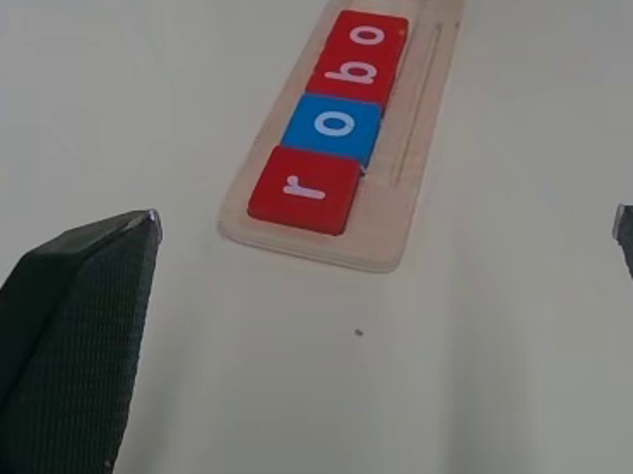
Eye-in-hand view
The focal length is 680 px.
Which of the blue block at x=327, y=124 and the wooden tray is the camera farther from?
=> the blue block
To pick up the blue block at x=327, y=124, how wide is it across?
=> about 3.4 cm
